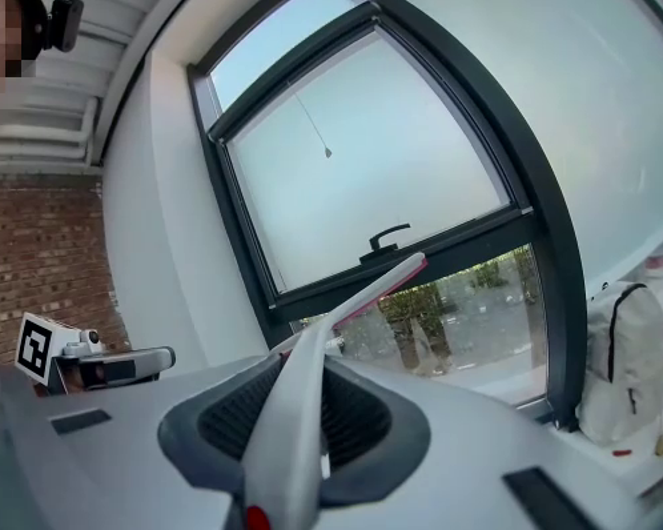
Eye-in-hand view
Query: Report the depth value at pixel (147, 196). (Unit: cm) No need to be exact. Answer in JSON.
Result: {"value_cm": 51}
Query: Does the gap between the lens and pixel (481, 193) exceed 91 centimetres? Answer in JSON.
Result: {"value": false}
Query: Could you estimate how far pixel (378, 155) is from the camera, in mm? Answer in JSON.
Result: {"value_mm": 579}
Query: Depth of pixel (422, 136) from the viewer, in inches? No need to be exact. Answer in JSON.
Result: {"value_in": 21}
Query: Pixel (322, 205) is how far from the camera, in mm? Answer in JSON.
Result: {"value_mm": 674}
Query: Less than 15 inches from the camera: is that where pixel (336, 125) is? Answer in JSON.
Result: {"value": false}
